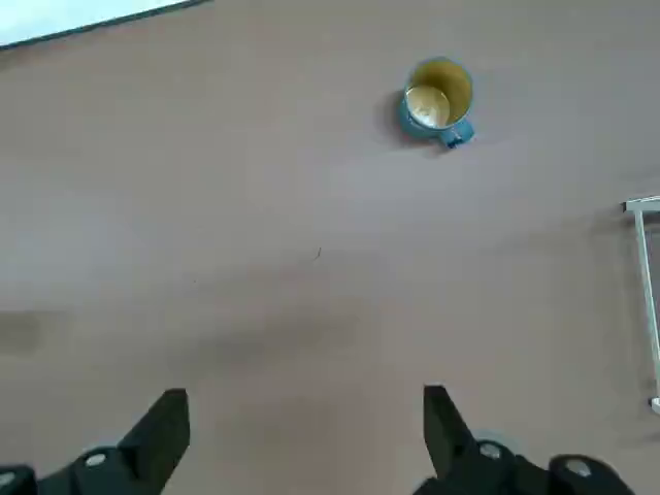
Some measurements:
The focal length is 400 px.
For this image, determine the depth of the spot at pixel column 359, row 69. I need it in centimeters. Roughly 55.5 cm from the viewpoint.
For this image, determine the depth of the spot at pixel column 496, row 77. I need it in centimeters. Roughly 54.7 cm.
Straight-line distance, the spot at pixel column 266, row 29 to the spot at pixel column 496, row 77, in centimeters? Around 32.7 cm.
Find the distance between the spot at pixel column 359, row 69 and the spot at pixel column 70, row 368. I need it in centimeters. Straight line: 62.7 cm.
